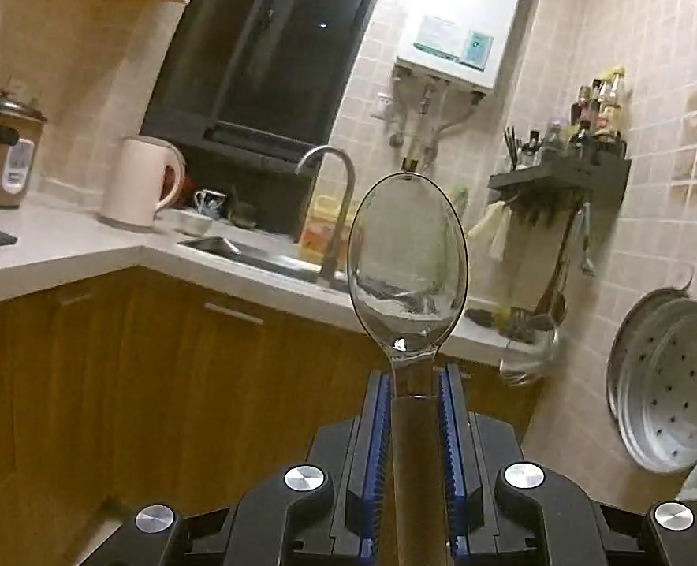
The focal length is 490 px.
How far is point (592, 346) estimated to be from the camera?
0.95 meters

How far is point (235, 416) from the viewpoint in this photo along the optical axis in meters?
1.14

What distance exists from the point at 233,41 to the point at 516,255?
128.6 cm

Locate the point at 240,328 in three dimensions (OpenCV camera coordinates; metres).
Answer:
(-0.252, 0.105, 1.106)

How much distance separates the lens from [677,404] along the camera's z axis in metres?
0.62

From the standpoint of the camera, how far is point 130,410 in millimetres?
1142

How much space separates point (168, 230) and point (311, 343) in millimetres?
601

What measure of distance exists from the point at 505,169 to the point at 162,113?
4.102 ft

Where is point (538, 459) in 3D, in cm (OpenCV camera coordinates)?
(44.5, 43.3, 104.9)

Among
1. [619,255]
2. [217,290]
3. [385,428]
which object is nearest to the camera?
[385,428]

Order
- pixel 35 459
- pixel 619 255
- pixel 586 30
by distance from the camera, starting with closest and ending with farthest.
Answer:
1. pixel 35 459
2. pixel 619 255
3. pixel 586 30

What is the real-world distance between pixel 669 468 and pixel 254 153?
61.14 inches

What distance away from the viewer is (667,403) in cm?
64.9

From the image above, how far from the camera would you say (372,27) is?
5.133ft

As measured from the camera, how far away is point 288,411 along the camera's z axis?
113.8 centimetres

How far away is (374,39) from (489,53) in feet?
1.35

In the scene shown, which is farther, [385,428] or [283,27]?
[283,27]

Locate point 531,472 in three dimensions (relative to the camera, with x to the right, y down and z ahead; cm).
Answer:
(3.2, 3.4, 7.8)

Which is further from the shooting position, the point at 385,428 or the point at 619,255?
the point at 619,255

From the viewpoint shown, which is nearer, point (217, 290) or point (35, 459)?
point (35, 459)

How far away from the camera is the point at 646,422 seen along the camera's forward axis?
669mm

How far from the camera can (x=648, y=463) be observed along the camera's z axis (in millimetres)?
587

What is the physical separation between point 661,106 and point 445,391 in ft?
3.50
